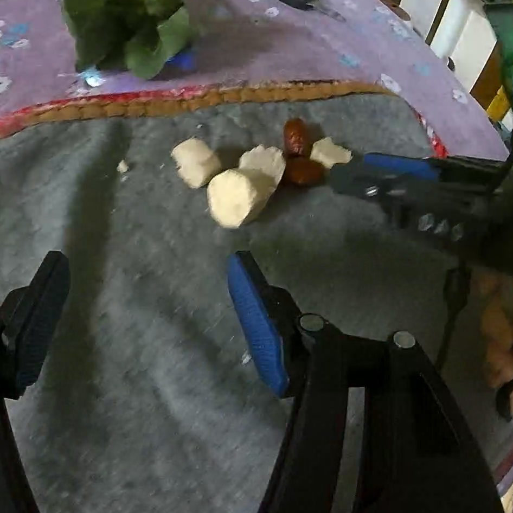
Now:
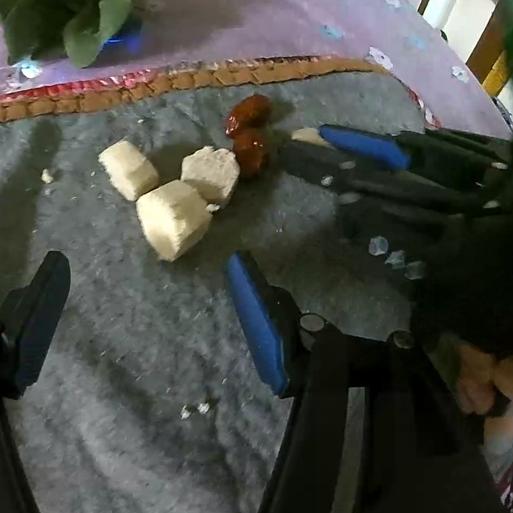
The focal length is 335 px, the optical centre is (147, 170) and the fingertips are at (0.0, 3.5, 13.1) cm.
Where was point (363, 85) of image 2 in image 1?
[375, 105]
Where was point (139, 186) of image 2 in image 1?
[206, 174]
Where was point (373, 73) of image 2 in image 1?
[384, 95]
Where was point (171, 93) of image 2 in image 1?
[222, 105]
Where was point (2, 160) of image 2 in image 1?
[82, 151]
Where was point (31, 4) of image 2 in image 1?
[103, 20]
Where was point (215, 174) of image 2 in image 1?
[269, 166]
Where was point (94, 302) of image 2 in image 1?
[169, 267]
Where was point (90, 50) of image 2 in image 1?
[152, 65]
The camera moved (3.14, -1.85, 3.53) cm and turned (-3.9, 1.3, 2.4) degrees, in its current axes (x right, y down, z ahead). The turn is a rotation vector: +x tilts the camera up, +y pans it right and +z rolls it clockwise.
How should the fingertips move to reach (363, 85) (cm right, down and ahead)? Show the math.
Match in image 1: (375, 105)
Lens distortion: too large to triangulate
Depth by eye ≈ 19.1 cm
Right of the camera ≈ 14.9 cm
Down from the camera ≈ -5.9 cm
From the fingertips = (right, down, depth) − fingertips = (14.9, -5.9, 19.1) − (0.0, 3.5, 13.1) = (14.9, -9.4, 6.0) cm
Between the fingers? no
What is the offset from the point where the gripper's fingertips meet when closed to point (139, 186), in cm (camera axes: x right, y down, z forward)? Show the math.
Match in image 1: (206, 174)
Lens distortion: small
Corrected for the turn = (206, 174) rotated by (3.9, -1.3, -2.4) degrees = (198, 149)
Disparity in x = 198 − 139 = 59 px
Pixels from centre = 198 − 147 = 51 px
Depth = (focal length × move right − pixels from centre × move ahead) / disparity = (335 × 3.14 − 51 × 3.53) / 59 = (1051.9 − 180.03) / 59 = 871.87 / 59 = 14.8 cm
Right of the camera = (x − centre x) × depth / focal length = (139 − 147) × 14.8 / 335 = -0.4 cm
Down from the camera = (y − centre y) × depth / focal length = (186 − 170) × 14.8 / 335 = 0.7 cm
From the fingertips = (right, down, depth) − fingertips = (-0.4, 0.7, 14.8) − (0.0, 3.5, 13.1) = (-0.4, -2.8, 1.7) cm
Between the fingers? no
